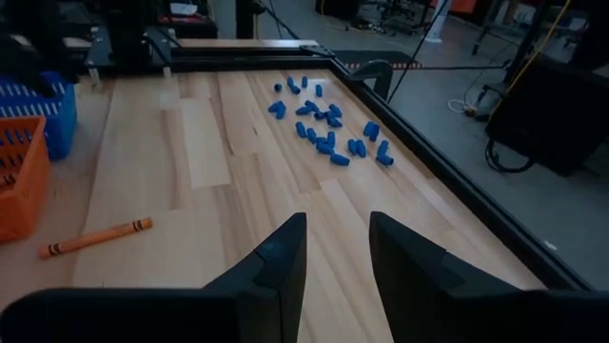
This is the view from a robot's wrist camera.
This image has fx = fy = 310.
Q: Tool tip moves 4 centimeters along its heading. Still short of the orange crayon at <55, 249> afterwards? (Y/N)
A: Y
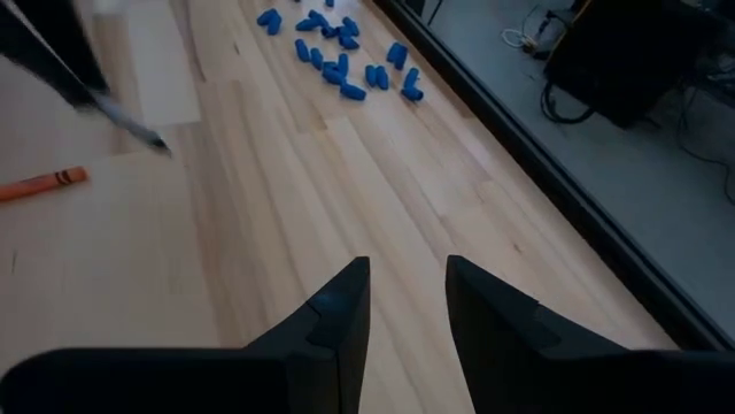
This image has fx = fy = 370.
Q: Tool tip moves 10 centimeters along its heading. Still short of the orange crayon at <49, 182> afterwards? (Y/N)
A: Y
